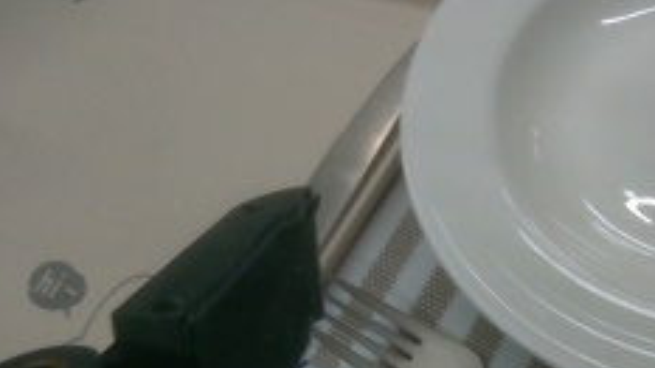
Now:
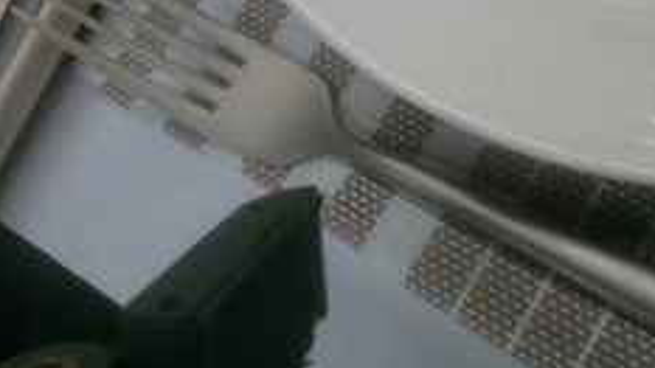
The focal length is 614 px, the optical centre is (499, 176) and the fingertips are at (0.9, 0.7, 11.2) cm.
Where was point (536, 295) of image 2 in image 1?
out of view
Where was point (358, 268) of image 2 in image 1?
out of view
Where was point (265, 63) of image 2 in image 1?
[435, 342]
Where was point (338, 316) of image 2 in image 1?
out of view
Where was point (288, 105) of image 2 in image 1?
out of view
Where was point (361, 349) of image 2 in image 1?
out of view
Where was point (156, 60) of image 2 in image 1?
[357, 336]
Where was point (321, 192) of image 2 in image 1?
out of view
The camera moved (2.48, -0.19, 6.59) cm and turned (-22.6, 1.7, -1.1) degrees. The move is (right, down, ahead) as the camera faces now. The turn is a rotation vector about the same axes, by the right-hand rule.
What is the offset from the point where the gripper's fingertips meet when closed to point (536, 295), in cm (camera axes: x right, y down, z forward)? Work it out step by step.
In image 1: out of view, so can't triangulate
Depth by eye ≈ 11.6 cm
Right of the camera = (x − centre x) × depth ÷ focal length = (536 − 499) × 11.6 ÷ 614 = 0.7 cm
Down from the camera = (y − centre y) × depth ÷ focal length = (295 − 176) × 11.6 ÷ 614 = 2.2 cm
Offset = (right, down, depth) − fingertips = (0.7, 2.2, 11.6) − (0.9, 0.7, 11.2) = (-0.2, 1.5, 0.4) cm
Between the fingers? maybe
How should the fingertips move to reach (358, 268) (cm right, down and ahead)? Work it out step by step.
In image 1: out of view, so can't triangulate
Depth by eye ≈ 12.5 cm
Right of the camera = (x − centre x) × depth ÷ focal length = (358 − 499) × 12.5 ÷ 614 = -2.9 cm
Down from the camera = (y − centre y) × depth ÷ focal length = (268 − 176) × 12.5 ÷ 614 = 1.9 cm
Offset = (right, down, depth) − fingertips = (-2.9, 1.9, 12.5) − (0.9, 0.7, 11.2) = (-3.8, 1.2, 1.3) cm
Between the fingers? maybe
